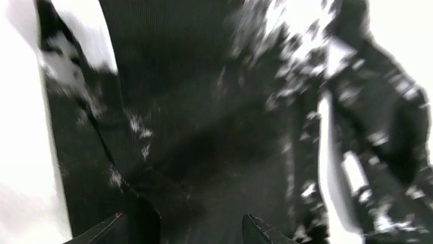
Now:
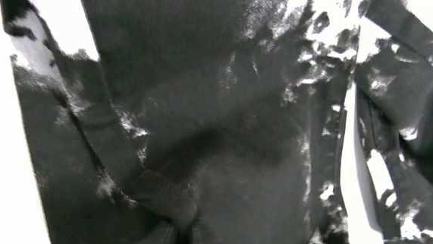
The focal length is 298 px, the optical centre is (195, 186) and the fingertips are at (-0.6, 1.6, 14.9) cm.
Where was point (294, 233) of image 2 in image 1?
[280, 225]
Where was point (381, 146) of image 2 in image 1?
[354, 149]
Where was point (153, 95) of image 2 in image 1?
[158, 102]
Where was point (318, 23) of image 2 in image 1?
[292, 43]
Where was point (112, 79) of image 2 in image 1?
[125, 88]
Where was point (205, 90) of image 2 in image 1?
[200, 99]
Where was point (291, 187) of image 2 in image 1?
[275, 183]
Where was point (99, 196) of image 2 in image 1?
[111, 186]
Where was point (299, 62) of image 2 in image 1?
[278, 76]
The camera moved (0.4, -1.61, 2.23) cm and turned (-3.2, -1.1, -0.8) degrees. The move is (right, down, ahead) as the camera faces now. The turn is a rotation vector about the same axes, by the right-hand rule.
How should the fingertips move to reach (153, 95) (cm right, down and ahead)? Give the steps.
Match in image 1: (158, 102)
Lens distortion: small
With the camera's turn undone = (158, 102) rotated by (3.2, 1.1, 0.8) degrees = (165, 83)
Shift in x = 165 - 153 = 12 px
Pixels from centre = 165 - 195 = -30 px
Depth = (focal length * move right - pixels from centre * move ahead) / shift = (298 * 0.4 - (-30) * 2.23) / 12 = (119.2 - (-66.9)) / 12 = 186.1 / 12 = 15.5 cm
Right of the camera = (x - centre x) * depth / focal length = (153 - 195) * 15.5 / 298 = -2.2 cm
Down from the camera = (y - centre y) * depth / focal length = (95 - 186) * 15.5 / 298 = -4.7 cm
From the fingertips = (right, down, depth) - fingertips = (-2.2, -4.7, 15.5) - (-0.6, 1.6, 14.9) = (-1.6, -6.3, 0.6) cm
Would closing now pinch that exact spot? no
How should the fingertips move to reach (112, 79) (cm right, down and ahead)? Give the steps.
Match in image 1: (125, 88)
Lens distortion: small
With the camera's turn undone = (125, 88) rotated by (3.2, 1.1, 0.8) degrees = (131, 69)
Shift in x = 131 - 112 = 19 px
Pixels from centre = 131 - 195 = -64 px
Depth = (focal length * move right - pixels from centre * move ahead) / shift = (298 * 0.4 - (-64) * 2.23) / 19 = (119.2 - (-142.72)) / 19 = 261.92 / 19 = 13.8 cm
Right of the camera = (x - centre x) * depth / focal length = (112 - 195) * 13.8 / 298 = -3.8 cm
Down from the camera = (y - centre y) * depth / focal length = (79 - 186) * 13.8 / 298 = -5.0 cm
From the fingertips = (right, down, depth) - fingertips = (-3.8, -5.0, 13.8) - (-0.6, 1.6, 14.9) = (-3.2, -6.6, -1.1) cm
Would closing now pinch that exact spot? no
